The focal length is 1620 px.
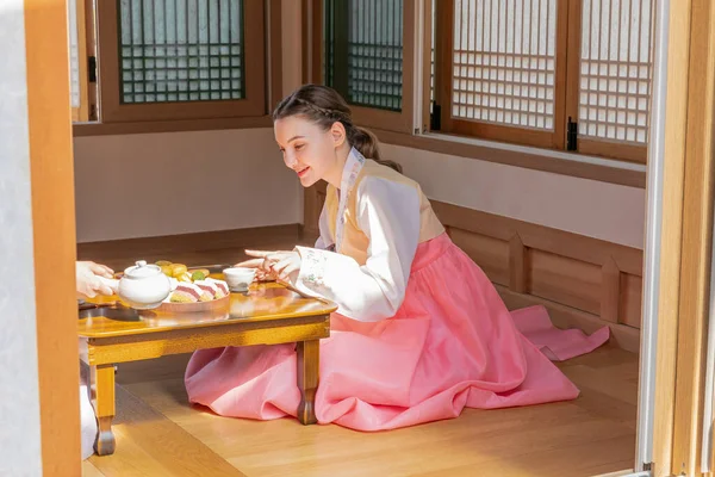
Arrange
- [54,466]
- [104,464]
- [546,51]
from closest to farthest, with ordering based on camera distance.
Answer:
[54,466]
[104,464]
[546,51]

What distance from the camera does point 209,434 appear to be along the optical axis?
15.3 ft

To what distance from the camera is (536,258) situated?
6545 millimetres

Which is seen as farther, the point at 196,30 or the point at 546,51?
the point at 196,30

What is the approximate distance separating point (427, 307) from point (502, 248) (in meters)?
1.77

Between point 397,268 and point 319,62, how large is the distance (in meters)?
3.68

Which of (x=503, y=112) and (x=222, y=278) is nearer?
(x=222, y=278)

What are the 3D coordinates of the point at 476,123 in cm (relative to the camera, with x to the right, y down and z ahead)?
(52, -51, 715)

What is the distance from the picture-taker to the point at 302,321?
457 centimetres

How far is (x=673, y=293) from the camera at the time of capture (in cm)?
376

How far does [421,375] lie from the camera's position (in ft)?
16.1

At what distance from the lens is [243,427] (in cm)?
476

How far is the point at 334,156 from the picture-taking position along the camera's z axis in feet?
16.3

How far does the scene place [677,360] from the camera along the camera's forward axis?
3804 millimetres

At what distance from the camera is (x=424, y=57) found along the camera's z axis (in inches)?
286

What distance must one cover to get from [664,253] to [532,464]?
891 millimetres

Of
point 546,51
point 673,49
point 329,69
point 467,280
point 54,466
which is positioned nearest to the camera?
point 54,466

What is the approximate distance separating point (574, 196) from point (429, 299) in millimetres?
1314

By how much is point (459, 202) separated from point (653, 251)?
3307 millimetres

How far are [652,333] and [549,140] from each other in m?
2.87

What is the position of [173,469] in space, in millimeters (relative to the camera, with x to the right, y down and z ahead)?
(-488, 611, 4295)

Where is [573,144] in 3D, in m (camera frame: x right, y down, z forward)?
(0.85, -0.37, 6.39)

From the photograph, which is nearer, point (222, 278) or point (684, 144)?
point (684, 144)
